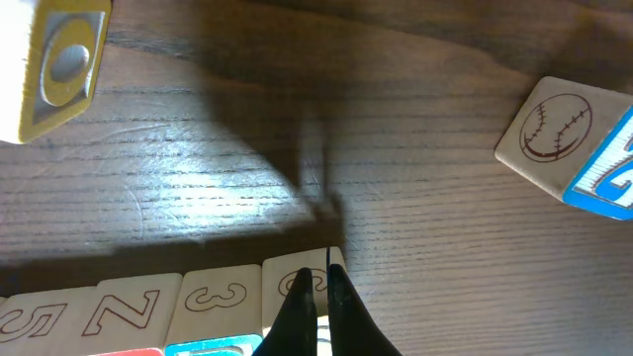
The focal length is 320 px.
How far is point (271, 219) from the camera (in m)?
0.113
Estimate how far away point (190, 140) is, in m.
0.096
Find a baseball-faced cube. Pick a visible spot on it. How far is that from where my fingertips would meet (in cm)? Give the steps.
Where the fingertips would meet: at (312, 294), depth ≈ 9.5 cm
Baseball-faced cube: at (559, 133), depth ≈ 9.0 cm
Ahead = object depth - fingertip depth = 9.0 - 9.5 = -0.5 cm
Right of the fingertips ≈ 7.0 cm
Down from the fingertips ≈ -4.7 cm
Straight-line distance = √(ahead² + right² + down²) = √((-0.5)² + 7.0² + (-4.7)²) = 8.4 cm
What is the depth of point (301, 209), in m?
0.113
